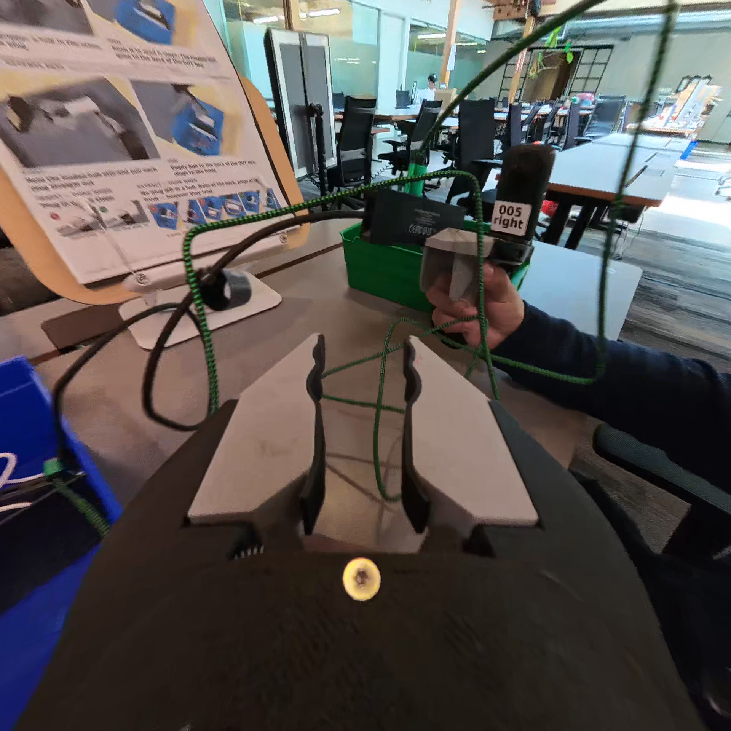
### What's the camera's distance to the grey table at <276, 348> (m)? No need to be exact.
0.45 m from the camera.

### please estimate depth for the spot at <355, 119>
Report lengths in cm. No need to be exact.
About 269 cm from the camera.

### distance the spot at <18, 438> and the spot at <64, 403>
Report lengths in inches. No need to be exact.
Close to 3 in.

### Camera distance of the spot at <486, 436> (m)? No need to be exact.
About 0.08 m from the camera.

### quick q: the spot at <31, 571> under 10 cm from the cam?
no

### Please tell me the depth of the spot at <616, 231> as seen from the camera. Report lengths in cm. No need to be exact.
Somewhere near 307 cm.

